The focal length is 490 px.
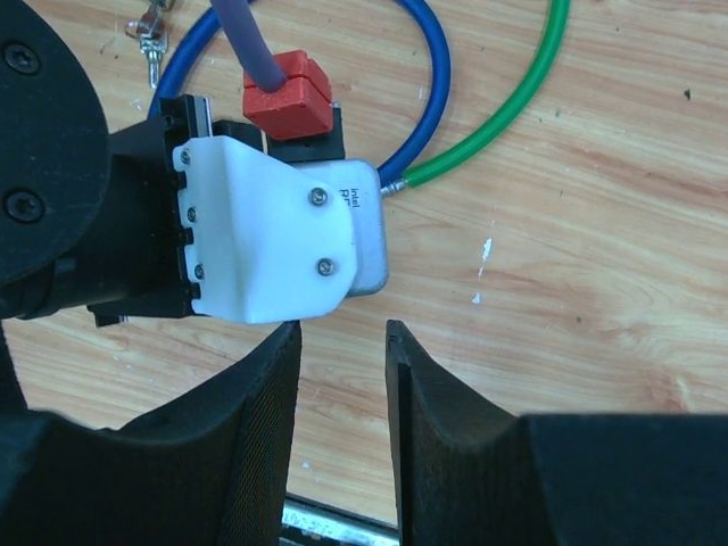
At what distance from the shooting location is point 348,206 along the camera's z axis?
143 mm

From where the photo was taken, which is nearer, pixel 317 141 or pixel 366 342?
pixel 317 141

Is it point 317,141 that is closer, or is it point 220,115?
point 317,141

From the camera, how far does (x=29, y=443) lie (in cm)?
3.3

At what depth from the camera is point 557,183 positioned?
0.316 metres

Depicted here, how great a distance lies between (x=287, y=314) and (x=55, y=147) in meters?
0.070

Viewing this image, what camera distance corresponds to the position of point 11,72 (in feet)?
0.272

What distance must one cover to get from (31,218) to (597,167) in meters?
0.319

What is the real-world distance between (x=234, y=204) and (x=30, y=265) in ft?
0.187

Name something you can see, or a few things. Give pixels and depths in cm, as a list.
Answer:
- key (150, 34): 32.9 cm

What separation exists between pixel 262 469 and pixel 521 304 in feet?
0.817

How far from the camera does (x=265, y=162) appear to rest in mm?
134

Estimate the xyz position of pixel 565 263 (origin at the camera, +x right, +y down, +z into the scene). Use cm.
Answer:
(12.9, -0.6, 31.0)

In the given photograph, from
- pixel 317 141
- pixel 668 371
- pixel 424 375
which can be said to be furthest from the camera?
pixel 668 371

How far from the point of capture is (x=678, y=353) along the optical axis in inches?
11.90

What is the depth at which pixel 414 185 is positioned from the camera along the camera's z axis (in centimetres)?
31.2

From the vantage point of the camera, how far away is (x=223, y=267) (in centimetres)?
13.9

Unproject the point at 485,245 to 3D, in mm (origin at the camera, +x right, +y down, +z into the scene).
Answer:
(78, -18, 313)
